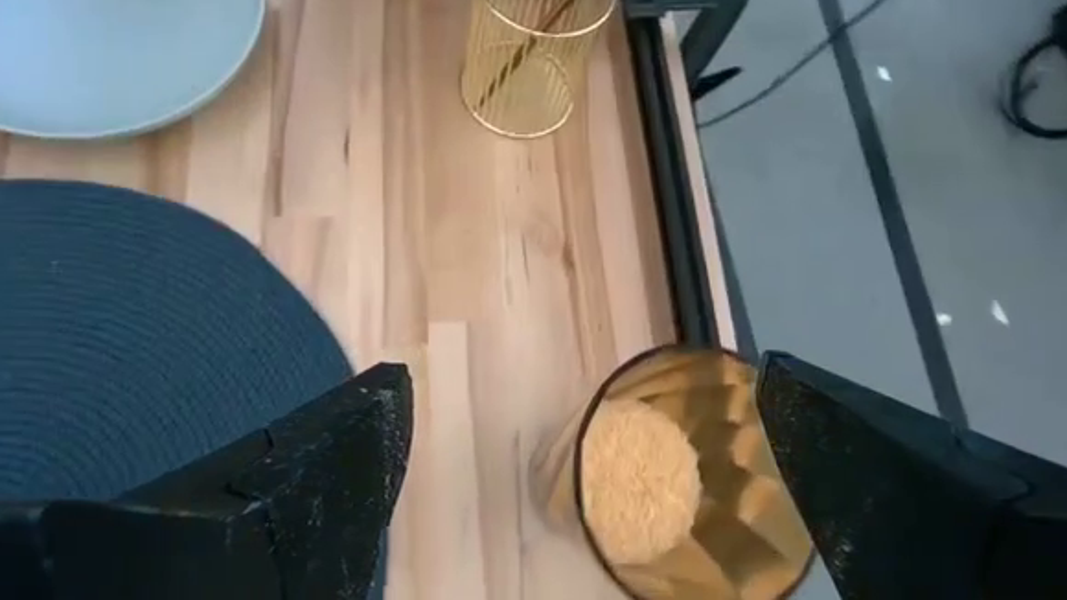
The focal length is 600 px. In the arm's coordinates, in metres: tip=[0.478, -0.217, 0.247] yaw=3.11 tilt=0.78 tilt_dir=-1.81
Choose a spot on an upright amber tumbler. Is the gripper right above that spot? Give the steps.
Upright amber tumbler: at (692, 477)
Going straight down, the gripper lands at: (469, 474)
Offset right in the picture ≈ 0.094 m
Offset up in the picture ≈ -0.006 m
Picture right, in the arm's axes = (cos(yaw), sin(yaw)) = (cos(3.11), sin(3.11)) = (-1.000, 0.032)
Picture up, in the arm's axes = (-sin(yaw), cos(yaw)) = (-0.032, -1.000)
Move = offset right × picture right + offset up × picture up = 0.094 × (-1.000, 0.032) + (-0.006) × (-0.032, -1.000) = (-0.094, 0.009) m
Goal = tip + move = (0.478, -0.217) + (-0.094, 0.009) = (0.384, -0.208) m
Distance to move = √((-0.094)² + 0.009²) = 0.094 m
Lined up (within 0.02 m)? 0.094 ≥ 0.02, so no
